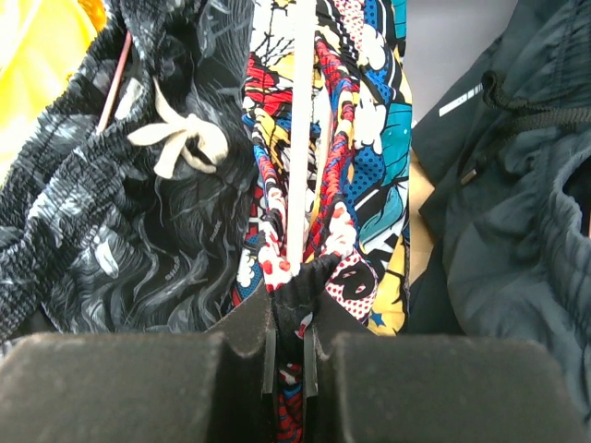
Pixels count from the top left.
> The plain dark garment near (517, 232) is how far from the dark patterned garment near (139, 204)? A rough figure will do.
246mm
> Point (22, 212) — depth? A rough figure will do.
191mm
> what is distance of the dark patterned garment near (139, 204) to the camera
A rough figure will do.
263mm
